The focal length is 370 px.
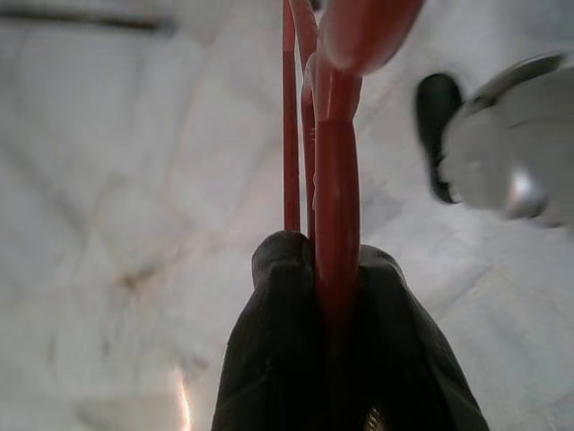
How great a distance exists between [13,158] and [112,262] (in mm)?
351

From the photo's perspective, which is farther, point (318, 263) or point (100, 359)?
point (100, 359)

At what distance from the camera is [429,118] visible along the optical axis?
1.788 ft

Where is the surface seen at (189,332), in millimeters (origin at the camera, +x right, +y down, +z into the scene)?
(-220, 255, 808)

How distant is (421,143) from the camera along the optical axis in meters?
0.571

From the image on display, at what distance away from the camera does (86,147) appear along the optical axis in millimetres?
800

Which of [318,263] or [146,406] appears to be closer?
[318,263]

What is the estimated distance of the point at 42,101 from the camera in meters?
0.830

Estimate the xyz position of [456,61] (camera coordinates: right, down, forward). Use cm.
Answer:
(24.4, -22.8, 52.6)

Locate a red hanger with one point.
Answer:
[336,179]

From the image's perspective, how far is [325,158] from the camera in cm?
6.3

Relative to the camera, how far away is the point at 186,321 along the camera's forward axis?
31.40 inches

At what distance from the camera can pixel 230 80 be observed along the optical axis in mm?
592

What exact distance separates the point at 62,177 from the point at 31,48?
0.297 metres

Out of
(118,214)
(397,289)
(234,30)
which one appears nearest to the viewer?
(397,289)

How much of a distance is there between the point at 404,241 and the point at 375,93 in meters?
0.250

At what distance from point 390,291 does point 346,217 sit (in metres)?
0.015

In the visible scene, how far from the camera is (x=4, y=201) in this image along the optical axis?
855 millimetres
